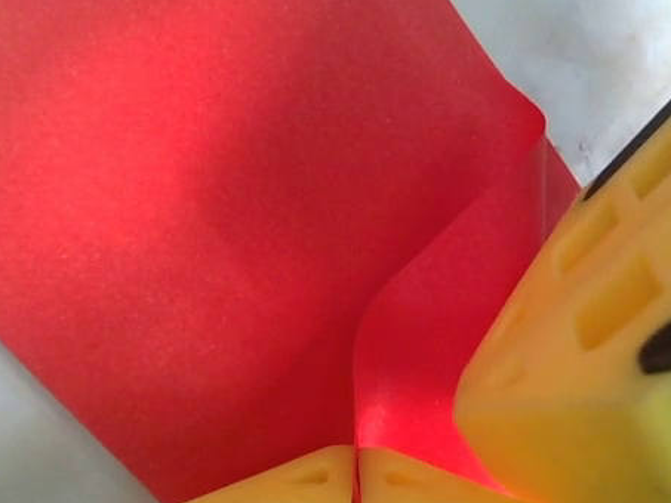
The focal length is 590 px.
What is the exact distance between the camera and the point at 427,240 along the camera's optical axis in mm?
106

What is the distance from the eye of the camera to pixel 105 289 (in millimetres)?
84

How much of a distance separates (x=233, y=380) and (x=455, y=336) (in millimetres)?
42

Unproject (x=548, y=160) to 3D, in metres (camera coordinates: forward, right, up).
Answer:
(0.119, 0.044, 0.019)

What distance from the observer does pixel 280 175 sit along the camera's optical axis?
0.10 m

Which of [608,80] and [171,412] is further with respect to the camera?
[608,80]

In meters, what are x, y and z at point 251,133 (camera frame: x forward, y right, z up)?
(0.095, -0.014, 0.019)

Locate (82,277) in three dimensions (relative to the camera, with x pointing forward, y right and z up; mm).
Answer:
(83, -36, -4)

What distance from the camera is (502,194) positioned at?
113mm

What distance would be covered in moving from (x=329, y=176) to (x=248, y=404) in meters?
0.04

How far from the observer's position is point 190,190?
9.0 cm

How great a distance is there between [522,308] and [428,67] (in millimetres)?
51

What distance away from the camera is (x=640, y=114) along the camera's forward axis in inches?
5.12

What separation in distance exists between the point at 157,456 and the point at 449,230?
0.205ft

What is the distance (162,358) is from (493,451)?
0.160 ft

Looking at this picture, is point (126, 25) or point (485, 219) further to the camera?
point (485, 219)

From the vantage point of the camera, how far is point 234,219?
9.2cm

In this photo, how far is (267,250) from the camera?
9.4 cm

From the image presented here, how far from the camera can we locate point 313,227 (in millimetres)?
98

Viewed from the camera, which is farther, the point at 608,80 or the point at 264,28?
the point at 608,80
